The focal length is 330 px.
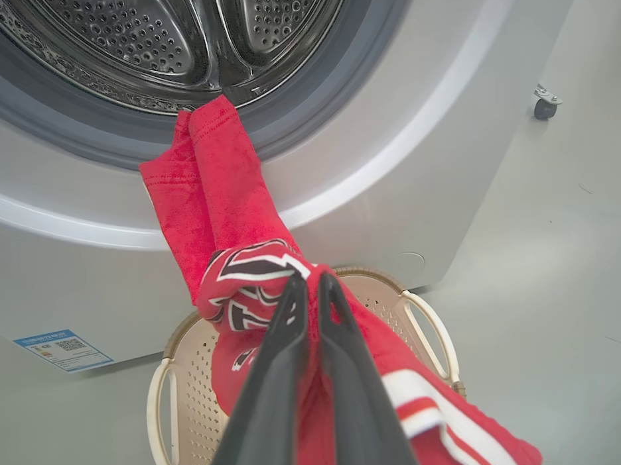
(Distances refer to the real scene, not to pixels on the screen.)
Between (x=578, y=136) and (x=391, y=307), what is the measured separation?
77.9 centimetres

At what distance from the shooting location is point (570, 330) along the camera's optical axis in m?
0.461

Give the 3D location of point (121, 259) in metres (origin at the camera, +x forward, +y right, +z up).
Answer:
(0.296, -0.171, -0.025)

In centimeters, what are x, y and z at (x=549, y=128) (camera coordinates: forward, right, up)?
(81.7, 60.7, 26.2)

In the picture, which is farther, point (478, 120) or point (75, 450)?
point (75, 450)

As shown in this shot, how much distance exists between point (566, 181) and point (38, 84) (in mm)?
864

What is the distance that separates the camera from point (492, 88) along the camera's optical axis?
10.21 inches

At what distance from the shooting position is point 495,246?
1.864ft

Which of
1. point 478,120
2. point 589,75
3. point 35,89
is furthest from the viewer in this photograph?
point 589,75

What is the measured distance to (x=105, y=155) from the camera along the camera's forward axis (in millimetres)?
241

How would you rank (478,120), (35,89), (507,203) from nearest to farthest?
1. (35,89)
2. (478,120)
3. (507,203)

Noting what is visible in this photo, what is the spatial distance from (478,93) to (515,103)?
45 millimetres

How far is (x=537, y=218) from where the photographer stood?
609mm

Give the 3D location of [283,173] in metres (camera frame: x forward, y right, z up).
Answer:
(0.295, -0.024, 0.052)

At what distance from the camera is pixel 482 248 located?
0.564 meters

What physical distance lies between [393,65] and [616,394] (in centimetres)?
48.8

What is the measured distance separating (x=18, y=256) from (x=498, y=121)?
42.6 centimetres

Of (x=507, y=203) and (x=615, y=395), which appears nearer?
(x=615, y=395)

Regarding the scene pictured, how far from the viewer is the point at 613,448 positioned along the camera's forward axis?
0.363 metres

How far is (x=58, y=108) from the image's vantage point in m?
0.215

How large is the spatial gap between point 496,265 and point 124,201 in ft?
1.768

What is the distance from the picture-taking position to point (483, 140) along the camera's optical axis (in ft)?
0.989

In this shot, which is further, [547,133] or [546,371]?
[547,133]
